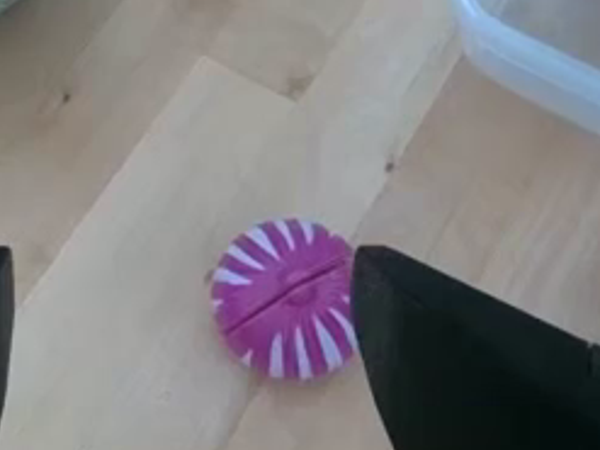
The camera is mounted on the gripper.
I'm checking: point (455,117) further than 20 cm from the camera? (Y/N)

Y

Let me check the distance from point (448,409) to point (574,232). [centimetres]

about 25 cm

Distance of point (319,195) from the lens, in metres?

about 0.32 m

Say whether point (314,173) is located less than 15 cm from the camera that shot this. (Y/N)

N

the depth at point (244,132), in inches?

about 13 in

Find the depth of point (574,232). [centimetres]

about 32 cm

